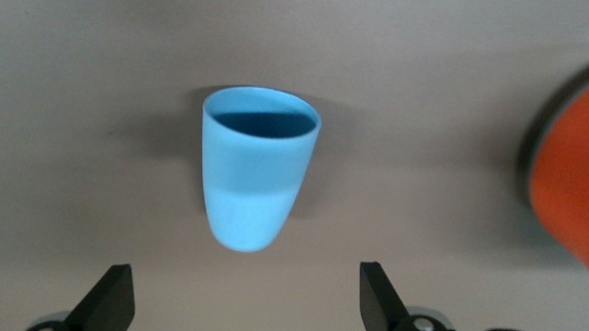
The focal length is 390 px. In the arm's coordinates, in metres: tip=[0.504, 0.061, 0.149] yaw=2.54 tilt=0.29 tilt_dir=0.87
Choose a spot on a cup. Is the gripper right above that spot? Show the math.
Cup: at (240, 190)
Going straight down, the gripper lands at: (257, 173)
Gap right in the picture ≈ -0.012 m
Gap up in the picture ≈ -0.014 m
Picture right, in the arm's axes = (cos(yaw), sin(yaw)) = (cos(2.54), sin(2.54)) = (-0.824, 0.566)
Picture up, in the arm's axes = (-sin(yaw), cos(yaw)) = (-0.566, -0.824)
Move = gap right × picture right + gap up × picture up = -0.012 × (-0.824, 0.566) + (-0.014) × (-0.566, -0.824) = (0.018, 0.005) m
New position = tip + move = (0.504, 0.061) + (0.018, 0.005) = (0.522, 0.066) m
Length of the move = √(0.018² + 0.005²) = 0.019 m
Lined up (within 0.02 m)? 0.019 < 0.02, so yes
